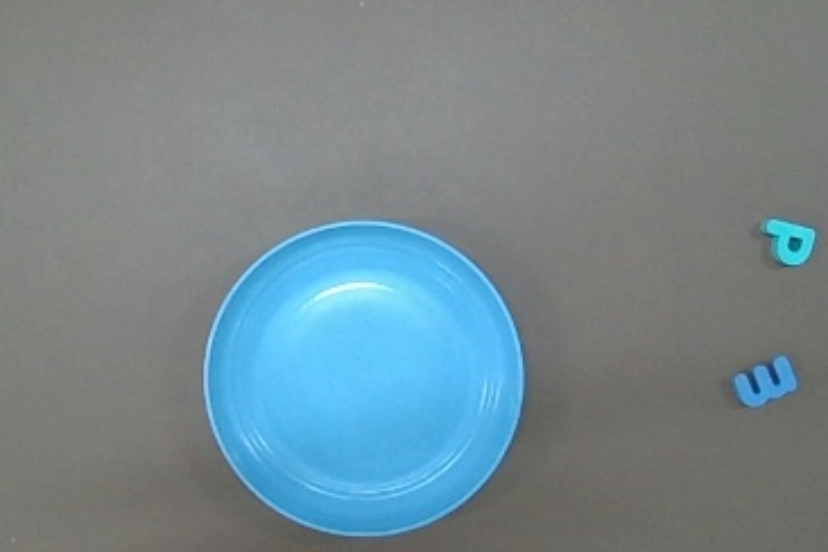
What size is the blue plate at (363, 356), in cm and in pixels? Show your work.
Physical size ≈ 19.5 cm
Edges: (252, 490), (475, 267)
Apparent size = √((475 - 252)² + (490 - 267)²) = 315 px
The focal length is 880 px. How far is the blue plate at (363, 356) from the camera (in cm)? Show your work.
Depth = focal length · physical size / apparent size = 880 · 19.5 / 315 = 54.5 cm
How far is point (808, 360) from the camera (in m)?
0.558
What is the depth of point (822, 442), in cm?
56.2
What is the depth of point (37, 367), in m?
0.572
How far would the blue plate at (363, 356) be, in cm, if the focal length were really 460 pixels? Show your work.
Depth = focal length · physical size / apparent size = 460 · 19.5 / 315 = 28.5 cm
